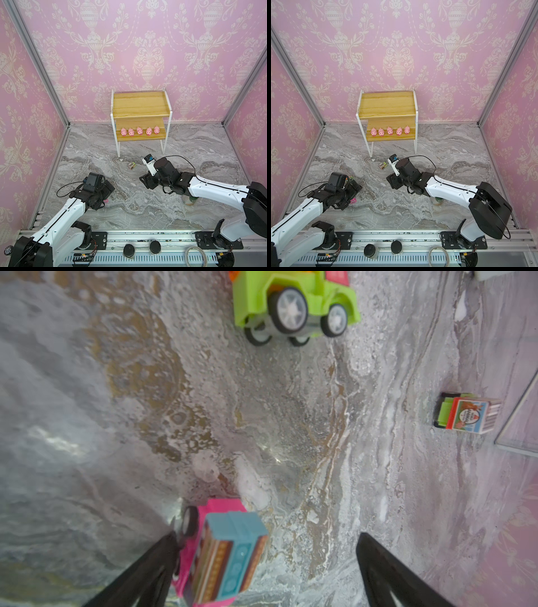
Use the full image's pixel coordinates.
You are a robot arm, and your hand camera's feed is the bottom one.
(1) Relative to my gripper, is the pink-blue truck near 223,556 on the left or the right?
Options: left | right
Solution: left
